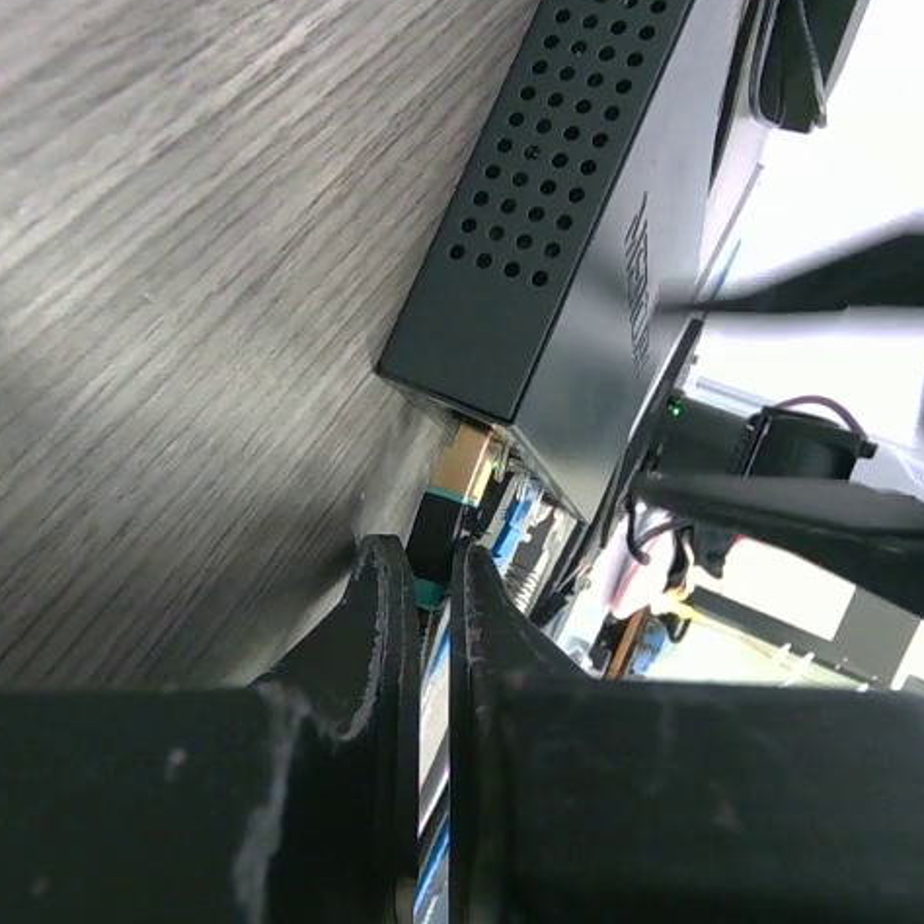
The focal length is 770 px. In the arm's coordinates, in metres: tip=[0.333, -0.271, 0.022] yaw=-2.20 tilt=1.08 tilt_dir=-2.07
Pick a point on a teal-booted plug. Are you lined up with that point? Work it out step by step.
Teal-booted plug: pixel (449, 492)
Spot straight below the gripper: (374, 531)
Error right in the image ≈ 0.006 m
Error up in the image ≈ 0.013 m
Image right, in the arm's axes = (cos(yaw), sin(yaw)) = (cos(-2.20), sin(-2.20)) = (-0.589, -0.808)
Image up, in the arm's axes = (-sin(yaw), cos(yaw)) = (0.808, -0.589)
Move = error right × image right + error up × image up = 0.006 × (-0.589, -0.808) + 0.013 × (0.808, -0.589) = (0.007, -0.013) m
Target = tip + move = (0.333, -0.271) + (0.007, -0.013) = (0.340, -0.284) m
Distance to move = √(0.007² + (-0.013)²) = 0.015 m
Lined up (within 0.02 m)? 0.015 < 0.02, so yes
